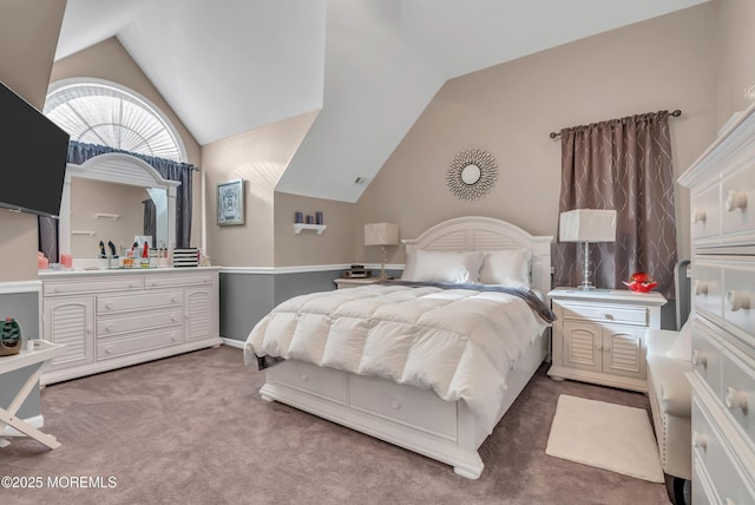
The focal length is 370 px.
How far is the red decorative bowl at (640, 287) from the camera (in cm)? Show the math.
Edge pixels: (623, 283), (656, 283)
Physical size ≈ 25.7 cm
Apparent size = 656 - 623 = 33 px
Distance = focal length · physical size / apparent size = 370 · 25.7 / 33 = 288.2 cm
